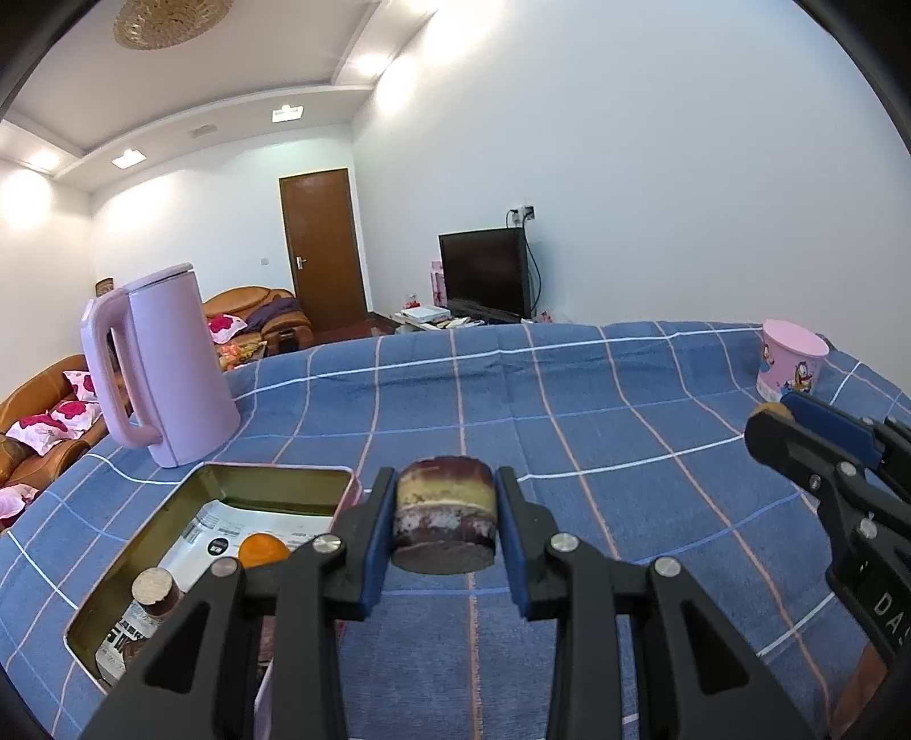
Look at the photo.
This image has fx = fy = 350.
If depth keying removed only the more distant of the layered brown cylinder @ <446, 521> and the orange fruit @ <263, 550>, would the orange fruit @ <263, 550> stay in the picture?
No
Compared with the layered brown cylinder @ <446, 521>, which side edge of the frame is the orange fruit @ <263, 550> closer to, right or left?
Left
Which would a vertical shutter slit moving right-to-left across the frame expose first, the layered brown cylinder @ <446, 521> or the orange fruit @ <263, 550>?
The layered brown cylinder
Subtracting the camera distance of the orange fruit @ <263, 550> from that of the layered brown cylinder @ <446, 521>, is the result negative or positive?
Negative
